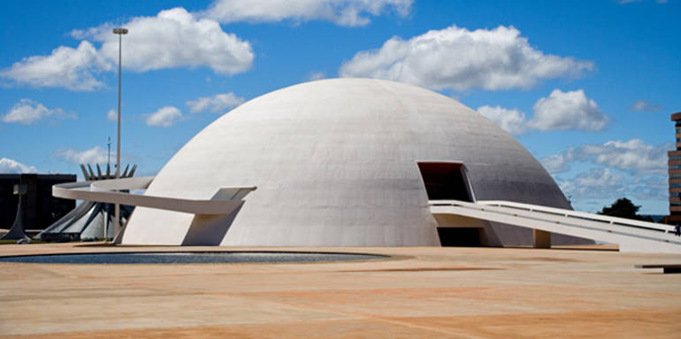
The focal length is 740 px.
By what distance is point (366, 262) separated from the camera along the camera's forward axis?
2770 centimetres

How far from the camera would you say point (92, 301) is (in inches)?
558

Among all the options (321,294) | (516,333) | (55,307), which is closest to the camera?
(516,333)

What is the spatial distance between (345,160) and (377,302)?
35.9 meters

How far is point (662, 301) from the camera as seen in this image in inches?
547

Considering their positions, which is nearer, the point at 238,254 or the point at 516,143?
the point at 238,254

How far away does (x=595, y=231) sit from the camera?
39344mm

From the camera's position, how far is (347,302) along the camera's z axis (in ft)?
45.9

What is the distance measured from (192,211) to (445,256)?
21158 mm

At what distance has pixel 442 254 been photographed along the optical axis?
34969 millimetres

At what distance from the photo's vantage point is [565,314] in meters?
12.0

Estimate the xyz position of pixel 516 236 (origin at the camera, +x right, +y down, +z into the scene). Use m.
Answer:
(11.91, 4.54, 50.16)

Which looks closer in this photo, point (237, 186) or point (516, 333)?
point (516, 333)

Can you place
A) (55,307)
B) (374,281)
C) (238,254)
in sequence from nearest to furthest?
(55,307), (374,281), (238,254)

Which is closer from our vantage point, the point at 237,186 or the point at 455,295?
the point at 455,295

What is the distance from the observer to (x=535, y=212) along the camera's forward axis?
4412 centimetres

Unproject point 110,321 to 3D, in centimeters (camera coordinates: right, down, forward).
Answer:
(-347, 230, 1123)

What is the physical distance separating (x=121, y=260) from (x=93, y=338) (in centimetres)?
2232

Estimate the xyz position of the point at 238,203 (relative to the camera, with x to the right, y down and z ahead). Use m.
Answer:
(-6.77, 2.23, 49.25)

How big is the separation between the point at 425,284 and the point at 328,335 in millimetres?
8339

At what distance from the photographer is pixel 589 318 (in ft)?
37.9

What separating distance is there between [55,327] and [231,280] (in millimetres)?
9155

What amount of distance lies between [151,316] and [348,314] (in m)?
3.16
